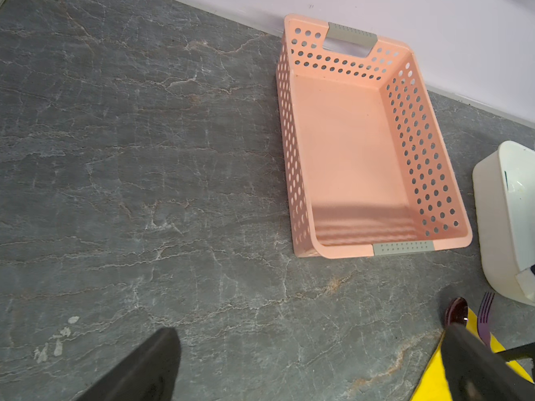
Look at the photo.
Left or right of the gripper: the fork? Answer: right
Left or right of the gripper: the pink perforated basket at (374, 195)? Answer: right
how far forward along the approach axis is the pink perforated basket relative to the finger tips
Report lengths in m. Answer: 0.287 m
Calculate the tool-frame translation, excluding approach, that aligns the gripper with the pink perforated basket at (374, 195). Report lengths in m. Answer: 0.105 m to the right, 0.097 m down
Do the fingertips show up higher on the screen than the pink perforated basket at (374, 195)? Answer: no
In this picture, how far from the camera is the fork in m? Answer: 0.407 m
